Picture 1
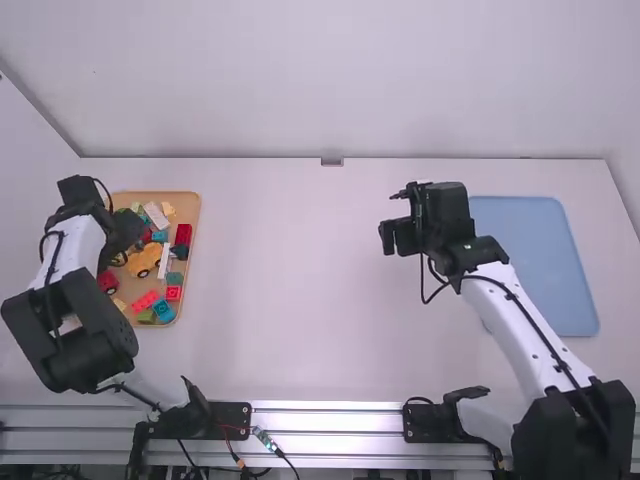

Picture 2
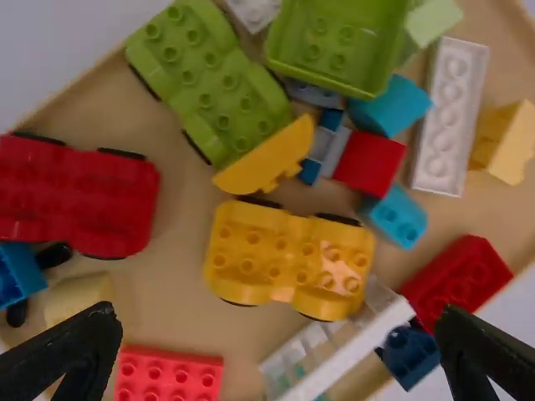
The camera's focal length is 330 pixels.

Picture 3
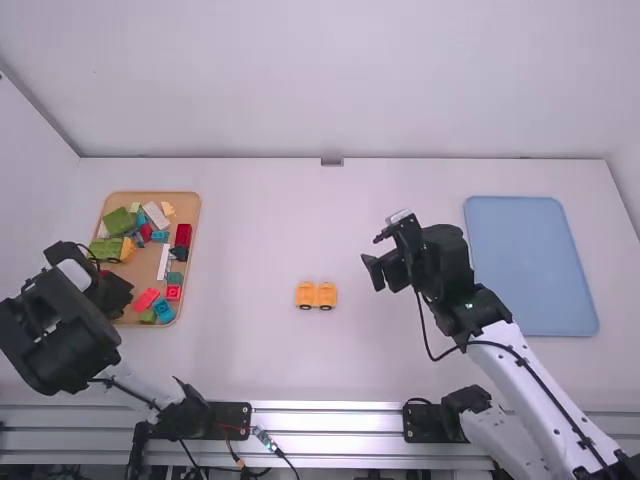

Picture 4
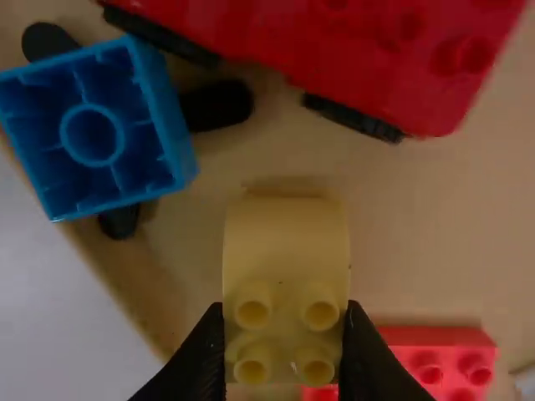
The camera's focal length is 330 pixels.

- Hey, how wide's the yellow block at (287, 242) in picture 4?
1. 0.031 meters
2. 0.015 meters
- 1
